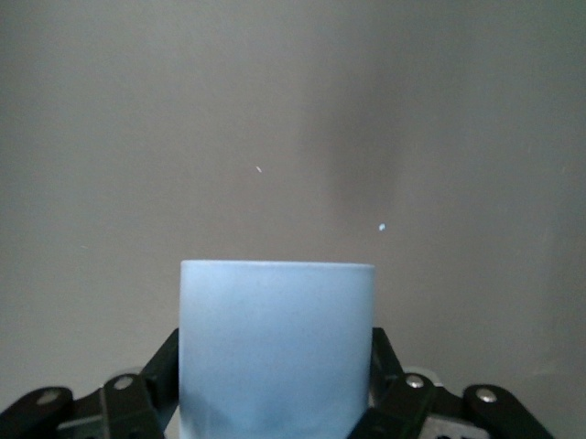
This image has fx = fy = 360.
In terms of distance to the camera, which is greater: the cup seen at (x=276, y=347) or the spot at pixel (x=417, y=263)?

spot at pixel (x=417, y=263)

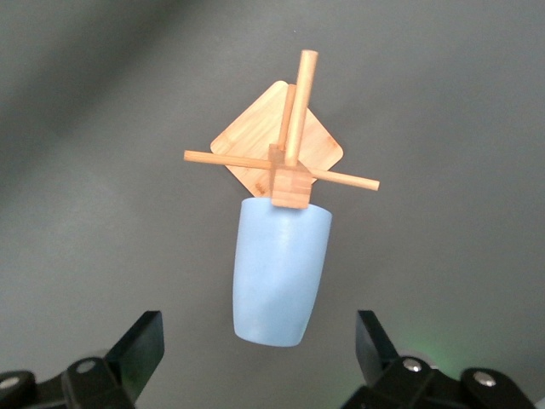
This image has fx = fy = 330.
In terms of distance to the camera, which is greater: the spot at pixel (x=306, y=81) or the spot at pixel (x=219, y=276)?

spot at pixel (x=219, y=276)

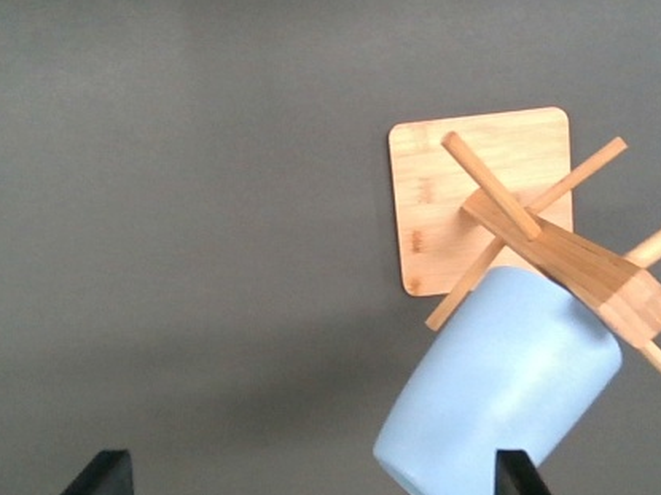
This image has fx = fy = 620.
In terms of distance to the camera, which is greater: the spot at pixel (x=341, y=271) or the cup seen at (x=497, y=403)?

spot at pixel (x=341, y=271)

